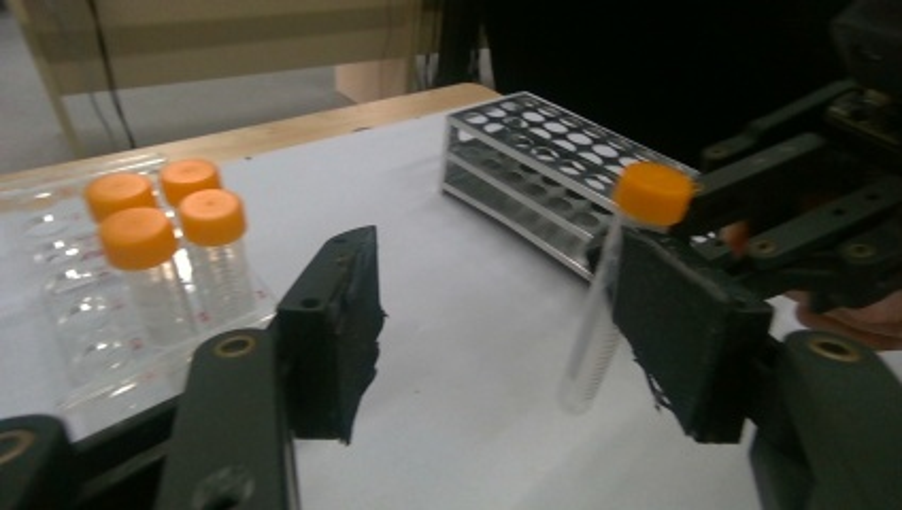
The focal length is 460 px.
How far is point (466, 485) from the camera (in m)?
0.22
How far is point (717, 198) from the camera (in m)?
0.17
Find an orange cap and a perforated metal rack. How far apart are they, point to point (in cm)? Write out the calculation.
Orange cap: pixel (137, 232), depth: about 14.5 cm
Perforated metal rack: pixel (537, 162), depth: about 32.3 cm
Offset across the image: about 16.9 cm
Depth offset = 32.3 - 14.5 = 17.8 cm
Total distance = sqrt(offset across the image^2 + depth offset^2) = sqrt(16.9^2 + 17.8^2) = 24.5 cm
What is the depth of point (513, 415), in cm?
24.9
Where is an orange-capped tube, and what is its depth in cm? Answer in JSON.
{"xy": [118, 192], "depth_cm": 15.9}
